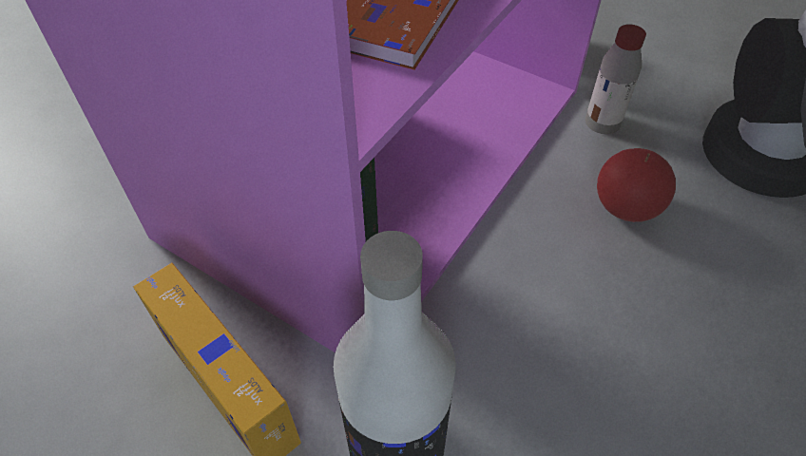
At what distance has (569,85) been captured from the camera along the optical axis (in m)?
0.826

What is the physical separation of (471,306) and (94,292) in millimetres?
381

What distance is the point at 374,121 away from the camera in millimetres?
408

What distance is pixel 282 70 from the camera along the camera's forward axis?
1.146ft

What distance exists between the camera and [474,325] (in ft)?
2.060

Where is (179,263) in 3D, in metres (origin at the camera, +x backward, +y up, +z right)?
(-0.674, -0.037, -0.234)

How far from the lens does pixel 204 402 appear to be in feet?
1.904

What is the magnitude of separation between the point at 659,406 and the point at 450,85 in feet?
1.505

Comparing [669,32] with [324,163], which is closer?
[324,163]

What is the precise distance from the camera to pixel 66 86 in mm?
848

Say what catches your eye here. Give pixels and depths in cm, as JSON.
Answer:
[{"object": "box", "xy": [219, 364], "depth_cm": 50.4}]

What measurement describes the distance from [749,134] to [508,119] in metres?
0.270

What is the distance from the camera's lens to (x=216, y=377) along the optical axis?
0.497 metres

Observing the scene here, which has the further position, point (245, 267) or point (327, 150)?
point (245, 267)

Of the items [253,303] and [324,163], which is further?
[253,303]

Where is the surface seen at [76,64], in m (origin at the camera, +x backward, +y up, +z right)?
(-0.493, 0.125, -0.250)

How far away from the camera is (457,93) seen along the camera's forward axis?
823mm

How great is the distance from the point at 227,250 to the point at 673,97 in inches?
23.46
